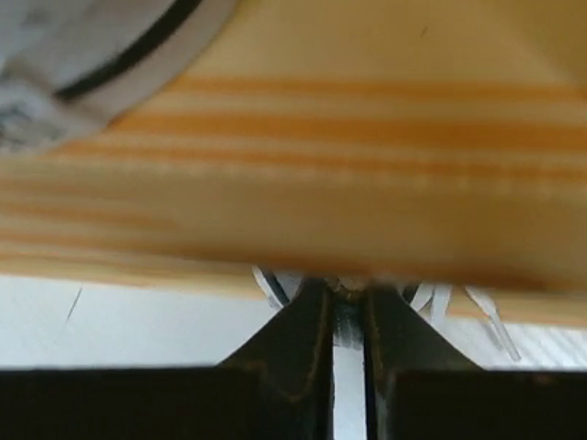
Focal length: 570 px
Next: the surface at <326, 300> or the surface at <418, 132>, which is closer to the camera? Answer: surface at <418, 132>
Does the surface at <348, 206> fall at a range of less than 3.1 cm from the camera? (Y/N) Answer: N.
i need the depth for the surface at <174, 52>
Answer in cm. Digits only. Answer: 6.2
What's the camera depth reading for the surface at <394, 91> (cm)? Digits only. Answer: 5.9
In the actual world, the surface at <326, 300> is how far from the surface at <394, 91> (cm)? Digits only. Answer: 5.8
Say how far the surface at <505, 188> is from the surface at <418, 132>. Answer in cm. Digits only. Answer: 1.1
